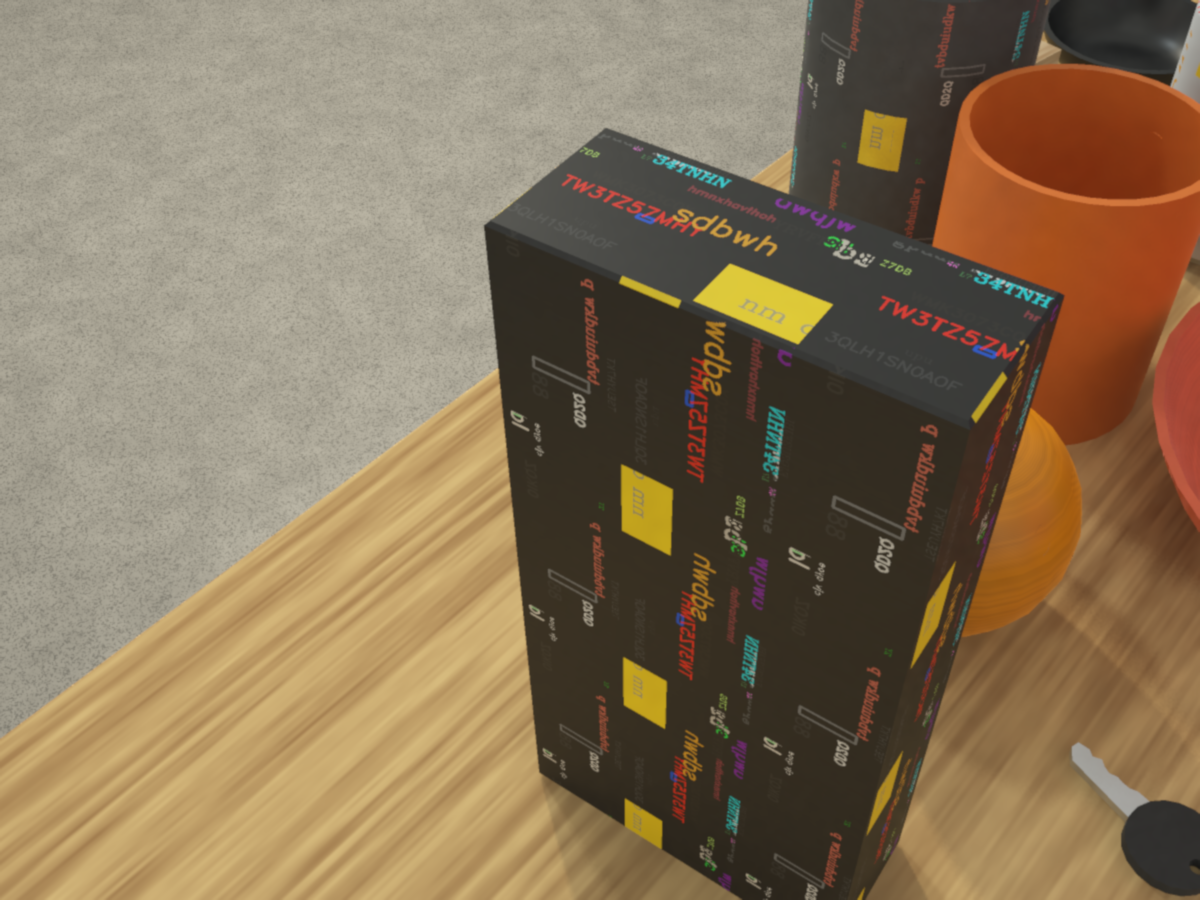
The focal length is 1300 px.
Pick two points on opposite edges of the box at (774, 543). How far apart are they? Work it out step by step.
Physical size ≈ 9.2 cm
Endpoints: (508, 463), (970, 603)
Size in the image = √((970 - 508)² + (603 - 463)²) = 483 px
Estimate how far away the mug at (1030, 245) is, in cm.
37.7
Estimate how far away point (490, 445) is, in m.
0.428
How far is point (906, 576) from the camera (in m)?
0.208
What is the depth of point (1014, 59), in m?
0.422
